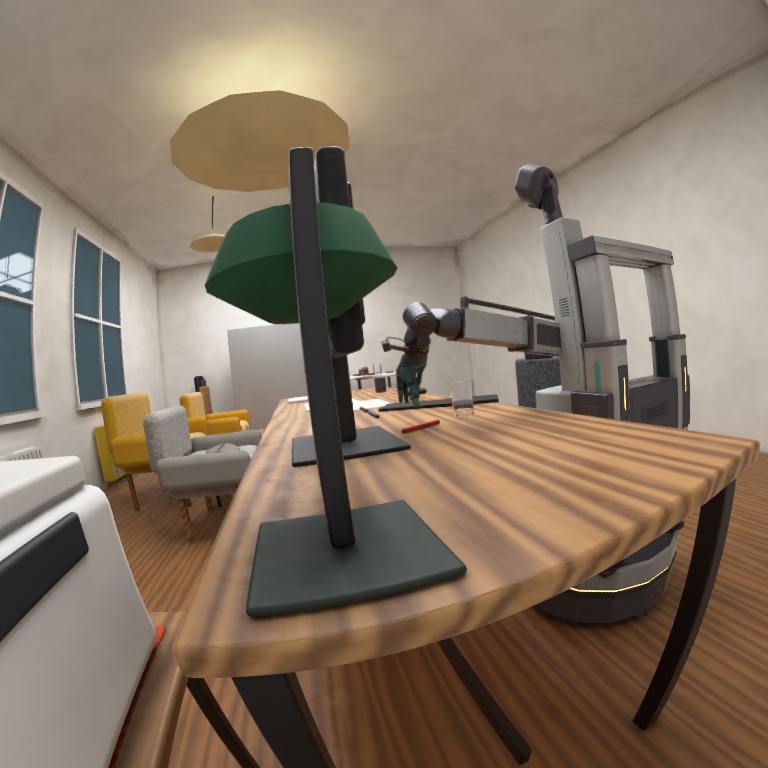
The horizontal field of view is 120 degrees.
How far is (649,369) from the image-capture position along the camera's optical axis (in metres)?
2.81

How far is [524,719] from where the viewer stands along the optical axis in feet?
1.98

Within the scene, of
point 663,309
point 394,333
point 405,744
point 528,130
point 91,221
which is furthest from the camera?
point 394,333

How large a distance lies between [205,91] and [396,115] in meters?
1.48

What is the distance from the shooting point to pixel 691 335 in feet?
7.53

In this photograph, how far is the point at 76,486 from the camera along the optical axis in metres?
0.31

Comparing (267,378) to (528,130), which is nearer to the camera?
(528,130)

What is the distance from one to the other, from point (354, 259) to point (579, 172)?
4112mm

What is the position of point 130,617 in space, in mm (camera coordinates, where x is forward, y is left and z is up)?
(318, 320, -294)

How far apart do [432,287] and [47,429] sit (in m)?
5.80

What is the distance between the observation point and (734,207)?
5.285 feet

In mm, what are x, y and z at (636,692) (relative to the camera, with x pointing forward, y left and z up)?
(557, -670, -818)

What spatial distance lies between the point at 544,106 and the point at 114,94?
10.475 ft

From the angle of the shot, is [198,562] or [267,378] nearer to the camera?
[198,562]

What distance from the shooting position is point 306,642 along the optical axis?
0.669ft

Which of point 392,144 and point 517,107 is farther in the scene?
point 392,144

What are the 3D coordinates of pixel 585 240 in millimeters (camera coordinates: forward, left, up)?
(821, -534, 380)

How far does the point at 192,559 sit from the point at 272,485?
5.164 ft

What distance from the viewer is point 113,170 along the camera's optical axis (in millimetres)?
2195

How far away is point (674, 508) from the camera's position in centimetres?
29.2

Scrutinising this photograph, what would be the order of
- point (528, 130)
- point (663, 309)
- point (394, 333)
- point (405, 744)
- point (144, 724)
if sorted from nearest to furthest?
point (144, 724), point (405, 744), point (663, 309), point (528, 130), point (394, 333)

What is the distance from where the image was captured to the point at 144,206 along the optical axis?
299.5 centimetres

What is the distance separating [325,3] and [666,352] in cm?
229.4
